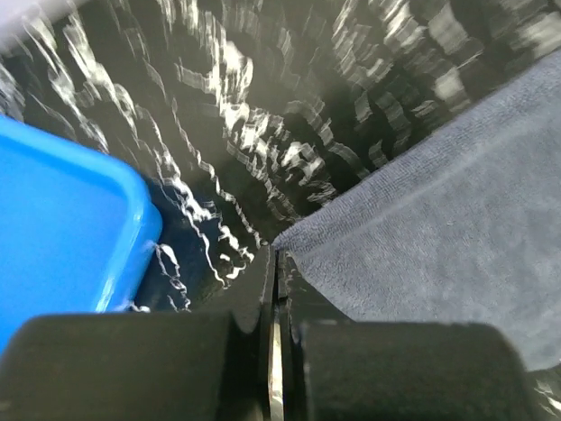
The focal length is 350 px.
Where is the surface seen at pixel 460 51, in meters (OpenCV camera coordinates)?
(0.198, -0.175, 0.383)

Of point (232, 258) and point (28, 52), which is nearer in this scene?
point (232, 258)

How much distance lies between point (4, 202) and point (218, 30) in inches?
12.34

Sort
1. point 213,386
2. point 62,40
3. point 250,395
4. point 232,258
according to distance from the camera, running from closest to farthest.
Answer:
1. point 213,386
2. point 250,395
3. point 232,258
4. point 62,40

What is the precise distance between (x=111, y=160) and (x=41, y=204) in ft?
0.63

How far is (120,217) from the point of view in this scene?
0.39m

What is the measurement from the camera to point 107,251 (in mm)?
386

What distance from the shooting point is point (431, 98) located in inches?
15.03

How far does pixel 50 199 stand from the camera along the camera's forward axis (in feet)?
1.30

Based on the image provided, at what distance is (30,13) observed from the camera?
416mm

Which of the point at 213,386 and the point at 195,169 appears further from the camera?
the point at 195,169

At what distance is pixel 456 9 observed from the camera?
0.39 m

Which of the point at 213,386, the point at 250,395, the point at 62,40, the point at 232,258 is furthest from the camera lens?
the point at 62,40

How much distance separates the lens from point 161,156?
1.298ft

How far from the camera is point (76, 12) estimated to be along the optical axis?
16.23 inches

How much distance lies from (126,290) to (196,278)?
2.80 inches

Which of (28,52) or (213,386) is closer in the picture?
(213,386)

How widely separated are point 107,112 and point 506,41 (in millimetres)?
452

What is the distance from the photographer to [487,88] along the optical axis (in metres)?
0.38

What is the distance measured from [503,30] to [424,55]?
90mm

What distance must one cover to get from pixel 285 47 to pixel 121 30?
193 mm

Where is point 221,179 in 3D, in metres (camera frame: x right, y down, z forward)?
(-0.065, -0.034, 0.390)

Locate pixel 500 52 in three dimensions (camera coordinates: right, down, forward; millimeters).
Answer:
(240, -173, 380)
